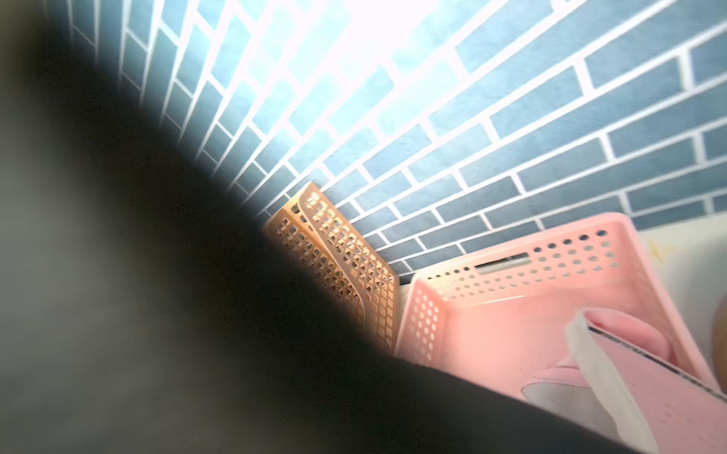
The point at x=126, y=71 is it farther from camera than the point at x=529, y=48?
Yep.

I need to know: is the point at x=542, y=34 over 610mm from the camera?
Nope.

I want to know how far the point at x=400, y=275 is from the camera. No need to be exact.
Around 596mm.

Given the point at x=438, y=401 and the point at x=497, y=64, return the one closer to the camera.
The point at x=438, y=401.

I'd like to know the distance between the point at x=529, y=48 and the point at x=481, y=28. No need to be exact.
Around 53mm.

